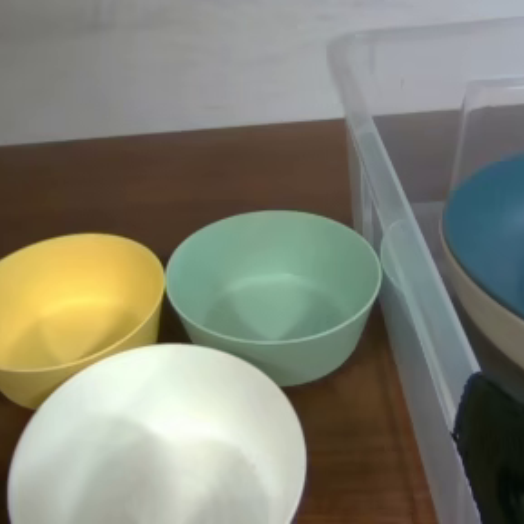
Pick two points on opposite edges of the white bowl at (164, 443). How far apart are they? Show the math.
True span ≈ 11.8 cm
Edges: (24, 434), (301, 434)
Span in pixels = 301 - 24 = 277 px
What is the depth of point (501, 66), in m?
0.38
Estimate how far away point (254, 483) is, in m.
0.26
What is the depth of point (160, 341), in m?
0.35
